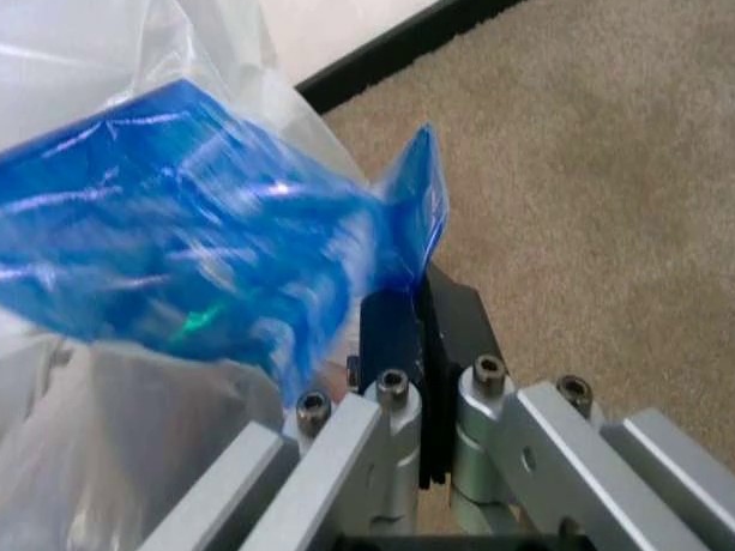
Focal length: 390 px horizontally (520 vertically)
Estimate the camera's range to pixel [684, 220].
366 millimeters
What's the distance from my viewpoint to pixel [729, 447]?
300 millimeters
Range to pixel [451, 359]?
94 millimeters
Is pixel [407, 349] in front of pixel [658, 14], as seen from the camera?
Yes
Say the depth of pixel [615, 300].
361 millimeters
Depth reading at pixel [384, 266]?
122 millimeters
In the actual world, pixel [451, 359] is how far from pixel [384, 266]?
36 millimeters
